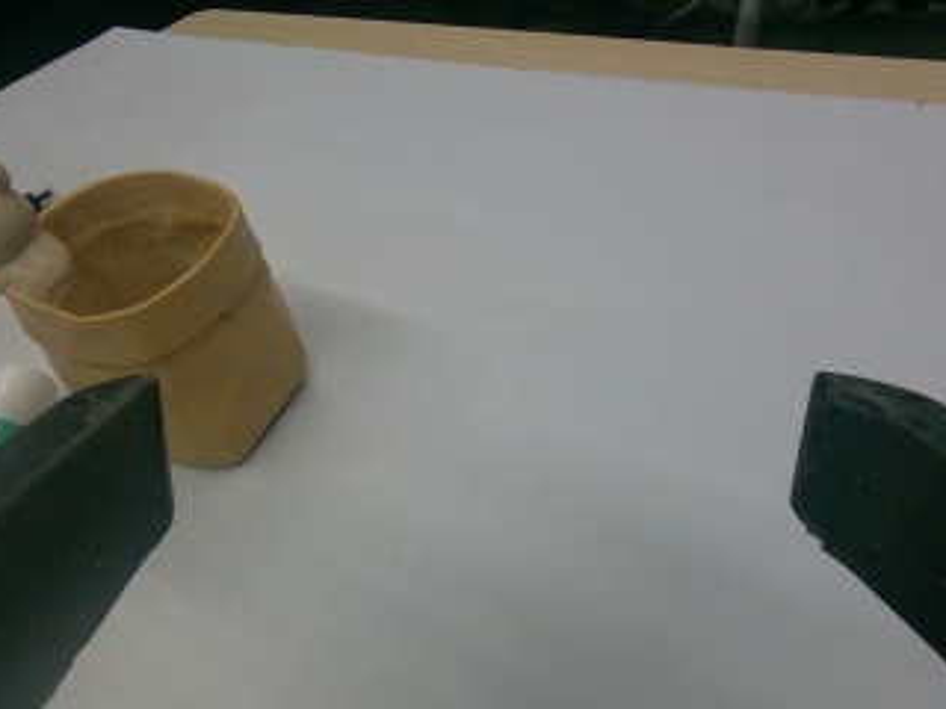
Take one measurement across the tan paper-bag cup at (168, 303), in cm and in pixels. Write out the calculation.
Physical span ≈ 9.9 cm
Edges: (42, 215), (294, 390)
Span in pixels = √((294 - 42)² + (390 - 215)²) = 307 px
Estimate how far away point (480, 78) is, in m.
0.388
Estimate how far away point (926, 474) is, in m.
0.066
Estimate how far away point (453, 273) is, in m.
0.271
